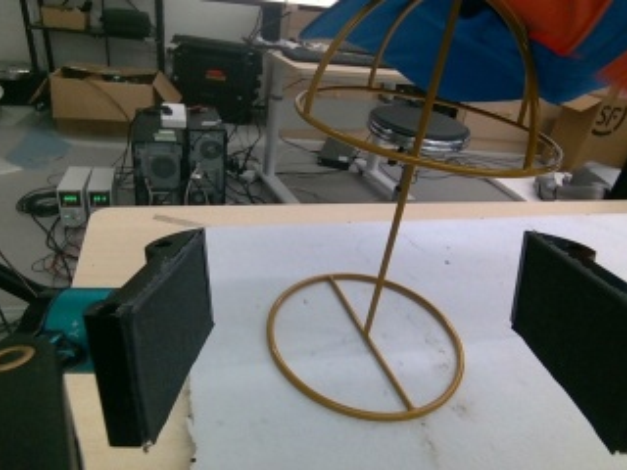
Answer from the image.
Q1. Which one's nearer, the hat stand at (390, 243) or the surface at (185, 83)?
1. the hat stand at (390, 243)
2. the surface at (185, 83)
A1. 1.

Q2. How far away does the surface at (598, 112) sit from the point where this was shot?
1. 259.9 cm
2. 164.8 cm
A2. 1.

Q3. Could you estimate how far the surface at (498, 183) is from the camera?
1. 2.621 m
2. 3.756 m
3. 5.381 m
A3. 1.

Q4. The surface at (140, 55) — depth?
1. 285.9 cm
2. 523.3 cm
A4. 1.

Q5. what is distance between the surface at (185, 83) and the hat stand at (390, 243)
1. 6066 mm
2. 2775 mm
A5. 2.

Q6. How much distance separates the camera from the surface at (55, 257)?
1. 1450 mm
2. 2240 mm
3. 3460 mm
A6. 1.

